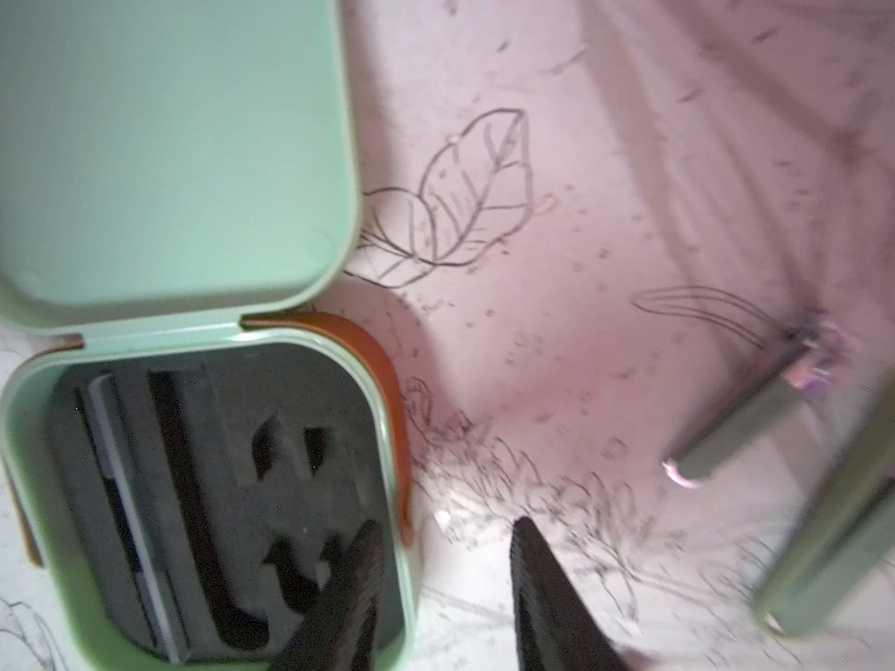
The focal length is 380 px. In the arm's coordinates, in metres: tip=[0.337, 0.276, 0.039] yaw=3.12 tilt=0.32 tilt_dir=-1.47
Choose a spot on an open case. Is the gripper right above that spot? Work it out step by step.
Open case: pixel (140, 162)
Going straight down, the gripper lands at: (453, 486)
Gap right in the image ≈ -0.086 m
Gap up in the image ≈ 0.089 m
Image right, in the arm's axes = (cos(yaw), sin(yaw)) = (cos(3.12), sin(3.12)) = (-1.000, 0.022)
Image up, in the arm's axes = (-sin(yaw), cos(yaw)) = (-0.022, -1.000)
Move = gap right · image right + gap up · image up = -0.086 · (-1.000, 0.022) + 0.089 · (-0.022, -1.000) = (0.084, -0.091) m
Goal = tip + move = (0.337, 0.276) + (0.084, -0.091) = (0.421, 0.185) m
Distance to move = √(0.084² + (-0.091)²) = 0.124 m
Lined up (within 0.02 m)? 0.124 ≥ 0.02, so no
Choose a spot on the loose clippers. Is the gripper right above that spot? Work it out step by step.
Loose clippers: pixel (744, 429)
Going straight down, the gripper lands at: (453, 486)
Gap right in the image ≈ 0.081 m
Gap up in the image ≈ 0.024 m
Image right, in the arm's axes = (cos(yaw), sin(yaw)) = (cos(3.12), sin(3.12)) = (-1.000, 0.022)
Image up, in the arm's axes = (-sin(yaw), cos(yaw)) = (-0.022, -1.000)
Move = gap right · image right + gap up · image up = 0.081 · (-1.000, 0.022) + 0.024 · (-0.022, -1.000) = (-0.082, -0.022) m
Goal = tip + move = (0.337, 0.276) + (-0.082, -0.022) = (0.255, 0.254) m
Distance to move = √((-0.082)² + (-0.022)²) = 0.085 m
Lined up (within 0.02 m)? 0.085 ≥ 0.02, so no
